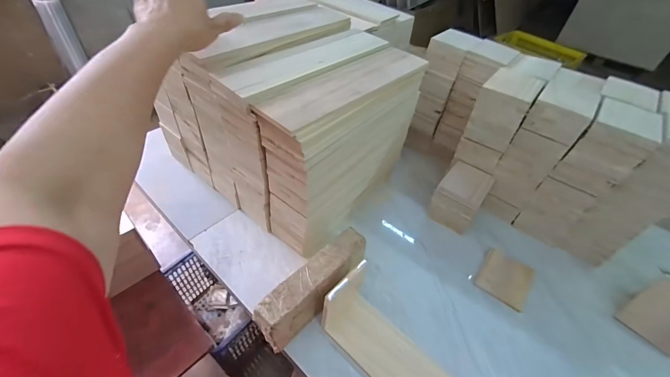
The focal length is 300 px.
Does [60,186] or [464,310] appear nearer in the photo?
[60,186]

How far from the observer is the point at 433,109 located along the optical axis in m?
0.766

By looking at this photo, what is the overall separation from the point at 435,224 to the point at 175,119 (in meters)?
0.615

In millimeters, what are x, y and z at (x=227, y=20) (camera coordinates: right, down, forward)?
(-147, -230, 410)

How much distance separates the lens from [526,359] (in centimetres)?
49.0

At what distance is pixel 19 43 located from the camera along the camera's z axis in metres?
1.659

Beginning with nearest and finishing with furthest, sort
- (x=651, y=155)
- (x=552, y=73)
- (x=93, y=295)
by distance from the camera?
(x=93, y=295)
(x=651, y=155)
(x=552, y=73)

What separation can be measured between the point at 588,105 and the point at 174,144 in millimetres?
854

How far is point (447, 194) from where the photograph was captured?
2.028ft

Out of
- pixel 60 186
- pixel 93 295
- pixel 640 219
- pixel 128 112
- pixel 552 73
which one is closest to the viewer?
pixel 93 295

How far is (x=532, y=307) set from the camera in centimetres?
54.8

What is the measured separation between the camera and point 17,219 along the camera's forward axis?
6.94 inches

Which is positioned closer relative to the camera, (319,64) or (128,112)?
(128,112)

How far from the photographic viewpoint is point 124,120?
0.826 feet

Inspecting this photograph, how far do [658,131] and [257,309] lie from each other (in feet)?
2.228

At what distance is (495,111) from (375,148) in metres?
0.239

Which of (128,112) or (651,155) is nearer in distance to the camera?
(128,112)

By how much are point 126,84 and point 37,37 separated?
7.292ft

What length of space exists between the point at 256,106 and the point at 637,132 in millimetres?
588

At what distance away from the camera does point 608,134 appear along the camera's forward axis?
0.490 m

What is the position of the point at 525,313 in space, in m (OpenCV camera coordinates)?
(0.344, 0.225, 0.540)

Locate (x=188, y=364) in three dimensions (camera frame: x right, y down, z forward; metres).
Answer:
(-0.320, 0.383, 0.653)

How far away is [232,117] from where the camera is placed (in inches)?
18.20
